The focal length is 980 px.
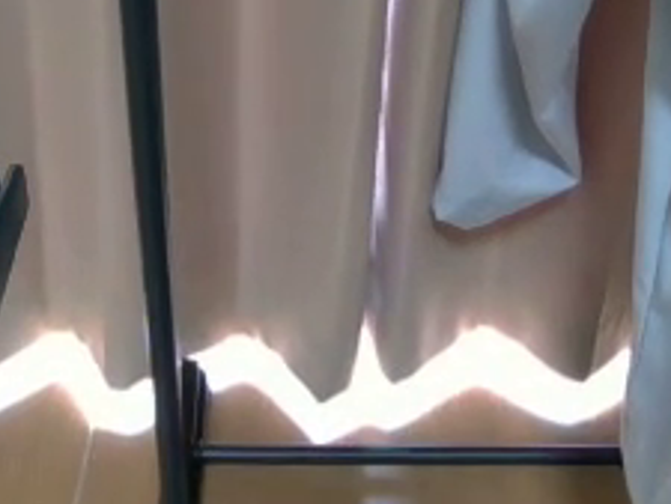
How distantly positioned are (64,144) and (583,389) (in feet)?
1.89

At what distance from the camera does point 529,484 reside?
3.099 feet

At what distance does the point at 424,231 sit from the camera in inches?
35.46

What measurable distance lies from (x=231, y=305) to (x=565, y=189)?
335mm

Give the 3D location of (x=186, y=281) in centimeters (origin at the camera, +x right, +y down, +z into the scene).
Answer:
(-14.5, 2.8, 92.5)

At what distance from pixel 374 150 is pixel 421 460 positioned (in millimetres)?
312

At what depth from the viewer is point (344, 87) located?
0.82m

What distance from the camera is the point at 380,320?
3.203 ft

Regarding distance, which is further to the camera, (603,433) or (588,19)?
(603,433)

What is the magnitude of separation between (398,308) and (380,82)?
0.807 ft

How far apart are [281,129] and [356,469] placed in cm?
34.6

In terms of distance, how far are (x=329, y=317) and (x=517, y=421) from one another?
219 mm

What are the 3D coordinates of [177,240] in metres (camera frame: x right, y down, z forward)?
(-0.148, -0.011, 0.892)

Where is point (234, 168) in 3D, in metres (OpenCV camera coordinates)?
(-0.091, -0.073, 0.847)

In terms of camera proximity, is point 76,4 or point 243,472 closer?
point 76,4

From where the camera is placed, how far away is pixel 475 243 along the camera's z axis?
0.91 meters

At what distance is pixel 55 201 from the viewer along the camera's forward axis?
871 millimetres

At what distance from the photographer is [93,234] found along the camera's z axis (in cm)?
89.0

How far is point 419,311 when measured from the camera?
37.87 inches

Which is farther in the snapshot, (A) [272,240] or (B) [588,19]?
(A) [272,240]

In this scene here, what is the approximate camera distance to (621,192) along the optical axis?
0.83 m
